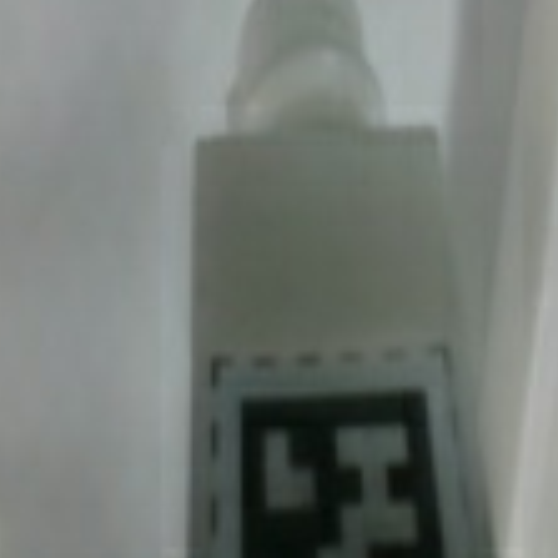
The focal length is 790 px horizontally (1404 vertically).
distance camera to point (118,485): 20cm
depth reading for point (143,168): 18cm
sensor-to-panel at pixel (72,218) distance: 18cm
measured depth of point (12,444): 19cm
